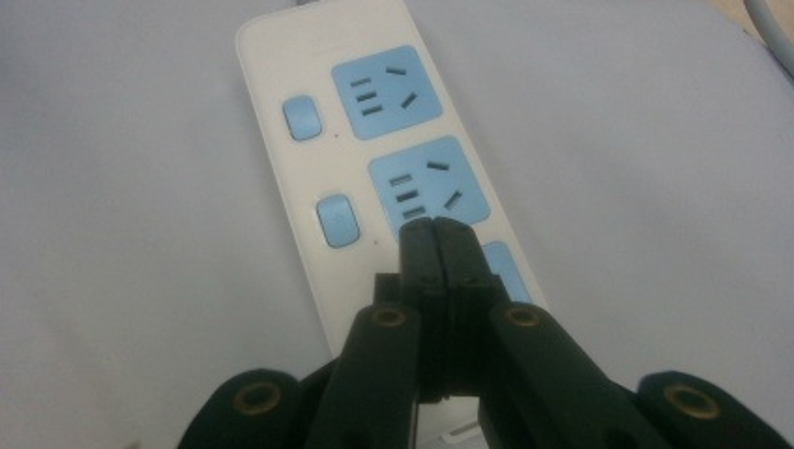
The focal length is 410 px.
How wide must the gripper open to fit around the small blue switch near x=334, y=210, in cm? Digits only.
1.0
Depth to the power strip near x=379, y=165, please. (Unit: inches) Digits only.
5.7
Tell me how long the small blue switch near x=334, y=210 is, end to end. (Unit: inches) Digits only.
0.7
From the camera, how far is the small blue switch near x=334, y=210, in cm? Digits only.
13.9
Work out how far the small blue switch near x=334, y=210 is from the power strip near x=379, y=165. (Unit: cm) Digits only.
2.3
